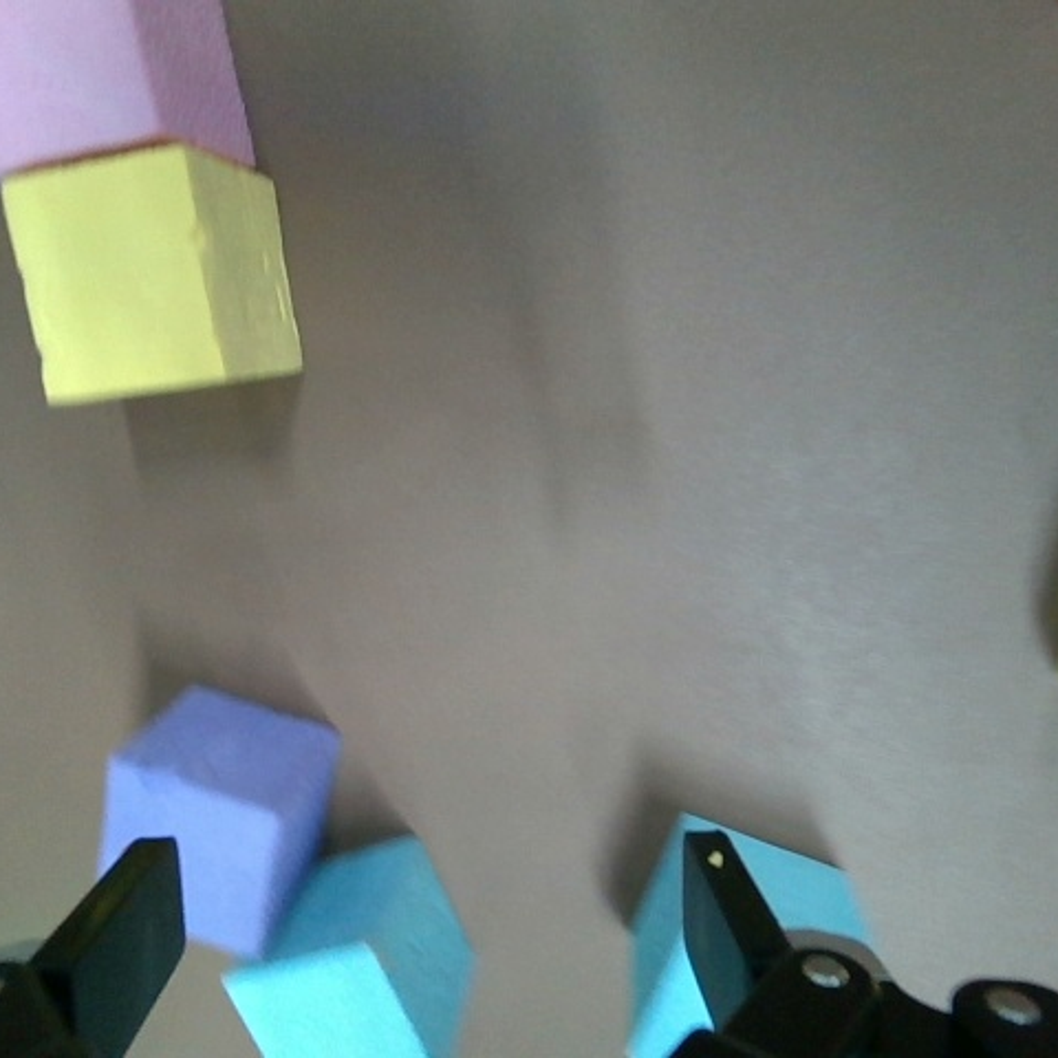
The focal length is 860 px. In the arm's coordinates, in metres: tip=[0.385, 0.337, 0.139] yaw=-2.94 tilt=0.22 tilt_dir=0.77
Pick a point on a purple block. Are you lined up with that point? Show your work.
Purple block: at (221, 814)
Going straight down, the gripper lands at: (530, 608)
Offset right in the picture ≈ -0.092 m
Offset up in the picture ≈ -0.054 m
Picture right, in the arm's axes = (cos(yaw), sin(yaw)) = (cos(-2.94), sin(-2.94)) = (-0.980, -0.200)
Picture up, in the arm's axes = (-sin(yaw), cos(yaw)) = (0.200, -0.980)
Move = offset right · picture right + offset up · picture up = -0.092 · (-0.980, -0.200) + (-0.054) · (0.200, -0.980) = (0.079, 0.071) m
New position = tip + move = (0.385, 0.337) + (0.079, 0.071) = (0.464, 0.408) m
Length of the move = √(0.079² + 0.071²) = 0.106 m
Lined up (within 0.02 m)? 0.106 ≥ 0.02, so no
